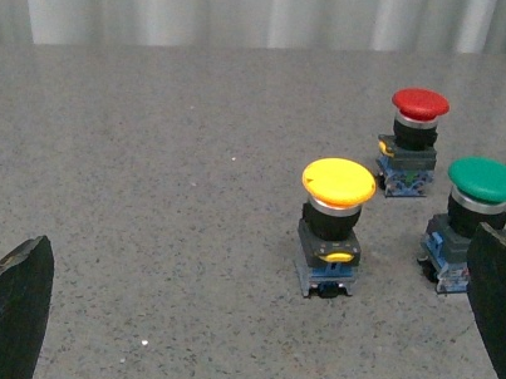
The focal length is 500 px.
How far do the fingertips need to slide left or right to match up with the yellow button at pixel x=332, y=230? A rough figure will do. -> 6 centimeters to the right
Is the yellow button at pixel x=332, y=230 beyond where the jaws end up after a 30 centimeters advance along their pointing direction? -> no
